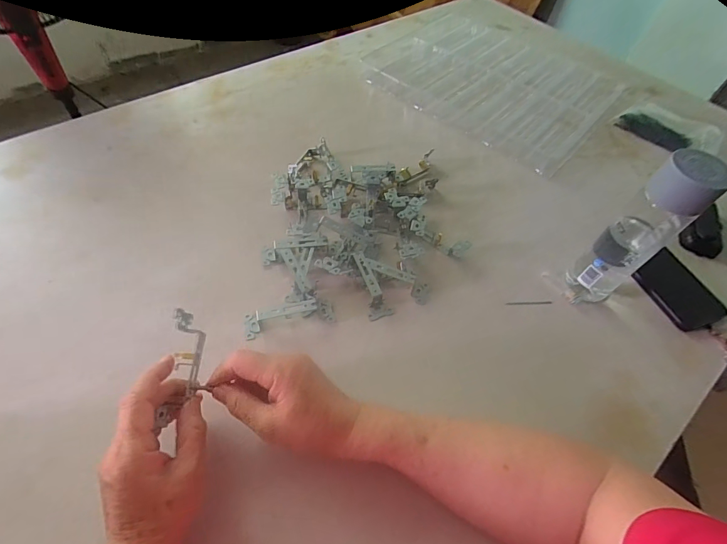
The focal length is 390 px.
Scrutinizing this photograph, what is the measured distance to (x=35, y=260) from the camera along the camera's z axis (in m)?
0.491

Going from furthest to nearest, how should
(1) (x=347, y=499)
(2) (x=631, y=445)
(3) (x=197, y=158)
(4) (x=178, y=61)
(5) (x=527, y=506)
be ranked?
(4) (x=178, y=61)
(3) (x=197, y=158)
(2) (x=631, y=445)
(1) (x=347, y=499)
(5) (x=527, y=506)

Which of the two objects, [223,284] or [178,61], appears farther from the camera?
[178,61]

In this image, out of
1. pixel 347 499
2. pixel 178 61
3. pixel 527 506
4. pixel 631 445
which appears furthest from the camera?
pixel 178 61

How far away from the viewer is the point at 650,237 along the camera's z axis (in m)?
0.440

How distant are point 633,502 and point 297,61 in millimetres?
870

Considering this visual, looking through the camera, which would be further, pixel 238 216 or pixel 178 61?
pixel 178 61

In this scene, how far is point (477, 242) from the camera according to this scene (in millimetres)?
545

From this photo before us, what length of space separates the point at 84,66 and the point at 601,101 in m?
2.399

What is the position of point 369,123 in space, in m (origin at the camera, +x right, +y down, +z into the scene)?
(0.010, -0.269, 0.698)

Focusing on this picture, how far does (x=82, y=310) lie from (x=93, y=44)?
2196 millimetres

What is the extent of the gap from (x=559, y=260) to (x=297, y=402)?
1.321ft

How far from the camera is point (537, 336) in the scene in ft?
1.556

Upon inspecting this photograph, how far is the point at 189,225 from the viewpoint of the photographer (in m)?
0.539

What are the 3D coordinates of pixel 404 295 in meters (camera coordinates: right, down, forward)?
(0.051, 0.030, 0.490)

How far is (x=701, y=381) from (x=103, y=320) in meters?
0.698

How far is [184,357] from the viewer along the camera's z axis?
36.3cm

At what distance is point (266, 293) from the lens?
485 millimetres

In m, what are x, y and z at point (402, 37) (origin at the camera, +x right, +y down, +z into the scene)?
(0.086, -0.523, 0.859)

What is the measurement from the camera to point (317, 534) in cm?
34.3

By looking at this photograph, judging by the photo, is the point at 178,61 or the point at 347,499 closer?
the point at 347,499

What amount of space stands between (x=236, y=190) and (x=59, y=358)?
0.303 meters

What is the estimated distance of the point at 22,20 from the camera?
2.574 feet
